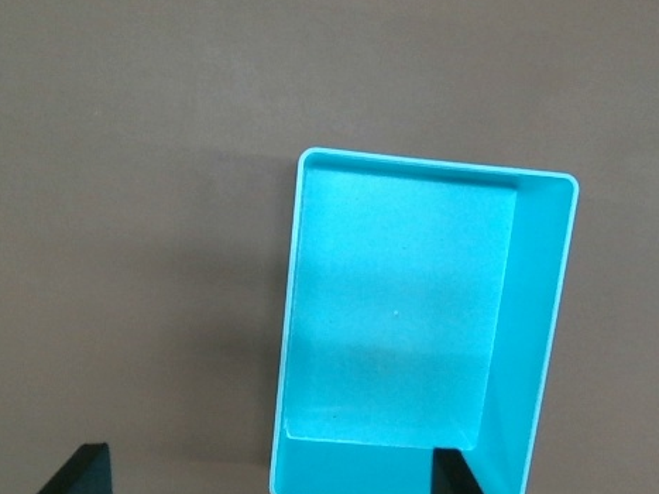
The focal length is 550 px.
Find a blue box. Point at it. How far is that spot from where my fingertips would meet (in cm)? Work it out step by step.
Where the fingertips would meet: pixel (276, 462), depth ≈ 16.4 cm
Blue box: pixel (429, 261), depth ≈ 57.1 cm
Ahead = object depth - fingertip depth = 57.1 - 16.4 = 40.7 cm
Right of the fingertips ≈ 13.3 cm
Down from the fingertips ≈ -6.1 cm
Distance = √(ahead² + right² + down²) = √(40.7² + 13.3² + (-6.1)²) = 43.3 cm
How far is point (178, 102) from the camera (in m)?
0.535
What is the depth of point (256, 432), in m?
0.593
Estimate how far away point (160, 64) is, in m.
0.528
